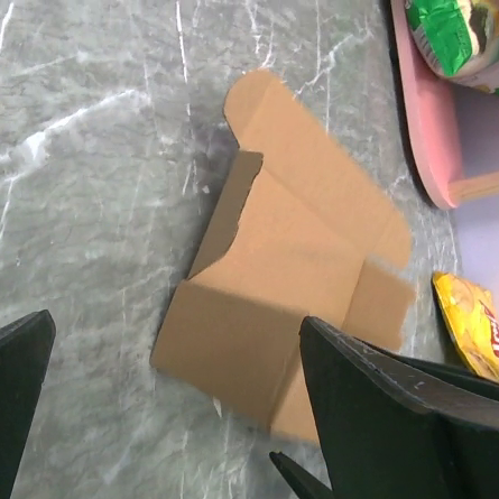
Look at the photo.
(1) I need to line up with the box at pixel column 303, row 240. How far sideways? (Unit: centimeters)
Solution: right 8.4 cm
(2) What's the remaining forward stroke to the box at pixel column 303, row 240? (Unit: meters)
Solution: roughly 0.136 m
